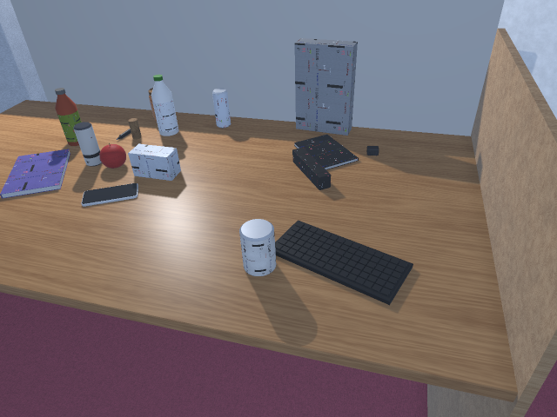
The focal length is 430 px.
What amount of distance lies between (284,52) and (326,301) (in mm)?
1037

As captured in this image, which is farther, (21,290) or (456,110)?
(456,110)

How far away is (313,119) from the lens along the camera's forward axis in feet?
4.890

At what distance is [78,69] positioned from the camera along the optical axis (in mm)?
1858

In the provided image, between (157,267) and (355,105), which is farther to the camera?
(355,105)

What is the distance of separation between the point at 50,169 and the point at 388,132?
1.112m

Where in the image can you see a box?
(312, 168)

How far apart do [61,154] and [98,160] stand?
15.3 cm

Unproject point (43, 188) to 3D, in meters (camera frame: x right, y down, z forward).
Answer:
(-0.691, -0.060, 1.256)

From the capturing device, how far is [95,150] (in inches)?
53.04

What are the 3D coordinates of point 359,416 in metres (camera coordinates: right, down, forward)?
(0.297, 0.770, 1.580)

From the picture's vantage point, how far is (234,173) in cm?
130.5

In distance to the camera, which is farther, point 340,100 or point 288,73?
point 288,73

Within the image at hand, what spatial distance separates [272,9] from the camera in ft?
4.911

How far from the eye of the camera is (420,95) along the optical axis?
60.32 inches

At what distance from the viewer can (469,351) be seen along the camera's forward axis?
773 millimetres

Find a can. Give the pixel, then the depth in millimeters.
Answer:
(258,247), 890 millimeters

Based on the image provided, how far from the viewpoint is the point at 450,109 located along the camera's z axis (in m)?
1.533

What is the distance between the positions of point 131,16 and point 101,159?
2.228 ft
